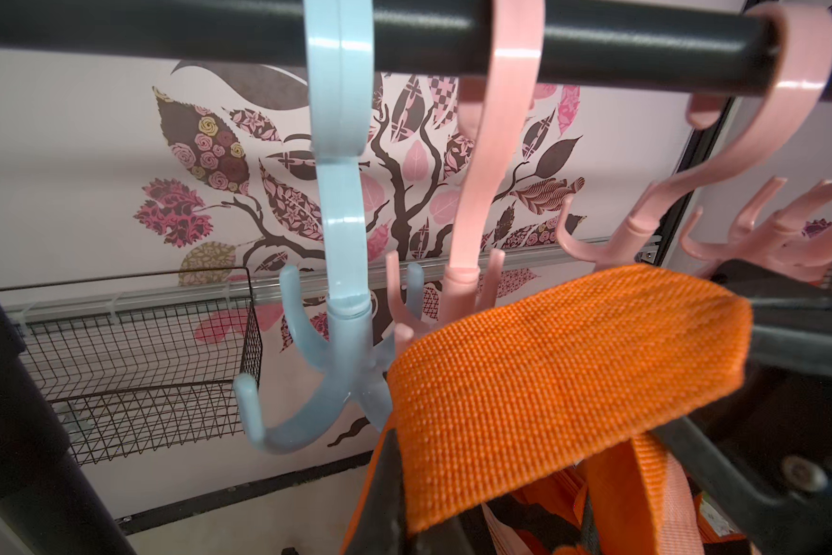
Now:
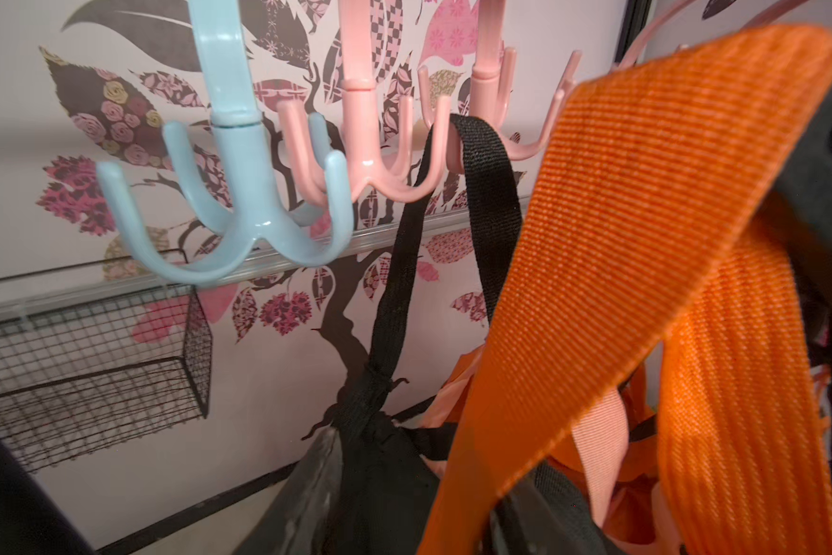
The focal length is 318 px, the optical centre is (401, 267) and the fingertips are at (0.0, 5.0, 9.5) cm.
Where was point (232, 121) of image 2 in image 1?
[348, 312]
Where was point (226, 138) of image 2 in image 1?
[341, 324]
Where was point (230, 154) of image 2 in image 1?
[338, 333]
